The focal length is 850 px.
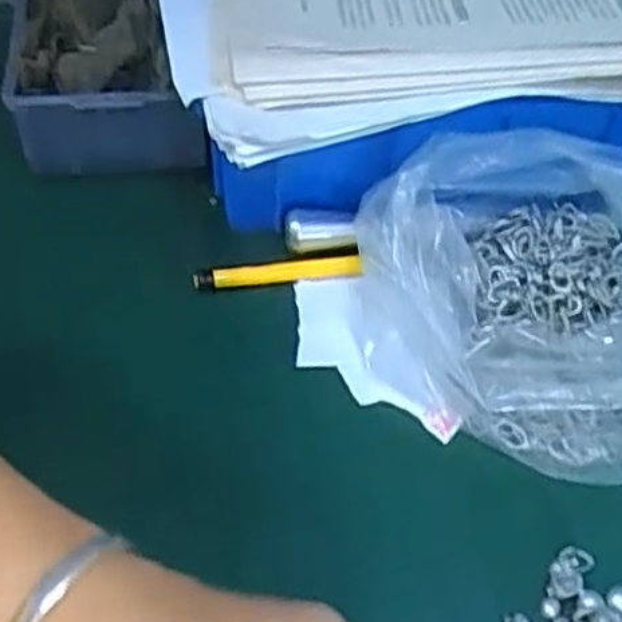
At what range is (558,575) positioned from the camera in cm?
32.6

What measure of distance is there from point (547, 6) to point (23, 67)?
0.26 meters

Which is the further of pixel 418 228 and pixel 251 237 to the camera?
pixel 251 237

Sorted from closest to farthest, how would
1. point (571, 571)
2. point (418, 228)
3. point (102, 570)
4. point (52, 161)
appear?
point (102, 570), point (571, 571), point (418, 228), point (52, 161)

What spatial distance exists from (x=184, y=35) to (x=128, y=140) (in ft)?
0.22

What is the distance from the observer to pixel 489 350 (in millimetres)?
362

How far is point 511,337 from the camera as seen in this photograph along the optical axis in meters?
0.36

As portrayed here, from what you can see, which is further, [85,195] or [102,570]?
[85,195]

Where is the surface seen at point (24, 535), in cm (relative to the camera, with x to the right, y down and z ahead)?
(-7.9, 6.2, 24.7)

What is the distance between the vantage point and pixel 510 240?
0.40 metres

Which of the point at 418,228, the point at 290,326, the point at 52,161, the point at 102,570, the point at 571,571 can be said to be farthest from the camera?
the point at 52,161

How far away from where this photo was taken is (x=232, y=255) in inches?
16.58

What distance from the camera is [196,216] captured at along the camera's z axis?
0.45 m

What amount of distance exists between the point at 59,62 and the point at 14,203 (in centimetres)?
7.6

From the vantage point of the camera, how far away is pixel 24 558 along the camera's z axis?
240 millimetres

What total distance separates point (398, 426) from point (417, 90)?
144mm

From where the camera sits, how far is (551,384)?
1.170 ft

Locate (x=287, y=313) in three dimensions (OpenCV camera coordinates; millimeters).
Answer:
(-11, 1, 410)

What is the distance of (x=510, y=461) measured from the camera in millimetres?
360

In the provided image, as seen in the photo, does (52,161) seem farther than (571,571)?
Yes

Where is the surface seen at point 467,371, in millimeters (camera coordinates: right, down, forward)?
(68, 26, 366)

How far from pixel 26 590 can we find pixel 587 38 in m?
0.30

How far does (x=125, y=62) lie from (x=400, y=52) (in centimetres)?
16.9
